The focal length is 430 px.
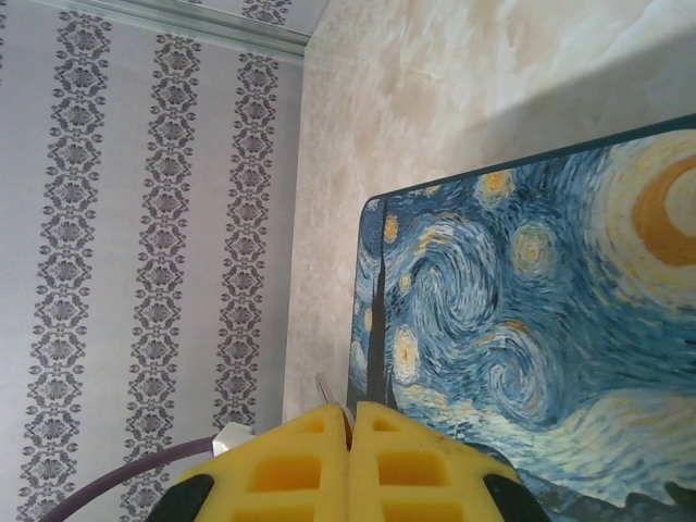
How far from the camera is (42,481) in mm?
636

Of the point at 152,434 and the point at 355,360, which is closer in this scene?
the point at 355,360

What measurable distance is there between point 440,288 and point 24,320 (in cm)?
70.1

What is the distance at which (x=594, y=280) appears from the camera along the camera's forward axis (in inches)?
3.65

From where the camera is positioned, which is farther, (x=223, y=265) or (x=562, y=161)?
(x=223, y=265)

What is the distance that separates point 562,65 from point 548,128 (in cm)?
2.9

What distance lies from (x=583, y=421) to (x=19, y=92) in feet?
2.648

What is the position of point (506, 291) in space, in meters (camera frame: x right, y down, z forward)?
(0.044, 0.007, 0.118)

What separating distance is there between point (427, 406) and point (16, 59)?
0.782 metres

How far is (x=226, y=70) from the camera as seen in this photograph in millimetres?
730

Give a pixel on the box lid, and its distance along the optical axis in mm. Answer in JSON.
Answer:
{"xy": [522, 326], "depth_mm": 112}

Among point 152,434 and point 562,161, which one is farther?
point 152,434

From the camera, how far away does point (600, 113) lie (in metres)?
0.179

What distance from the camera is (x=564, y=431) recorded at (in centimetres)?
9.7

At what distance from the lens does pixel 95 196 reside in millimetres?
658

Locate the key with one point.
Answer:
[323, 388]

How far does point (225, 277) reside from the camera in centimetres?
72.8

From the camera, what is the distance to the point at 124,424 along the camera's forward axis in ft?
2.208

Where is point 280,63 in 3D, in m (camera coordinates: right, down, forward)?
(-0.122, -0.362, 0.762)
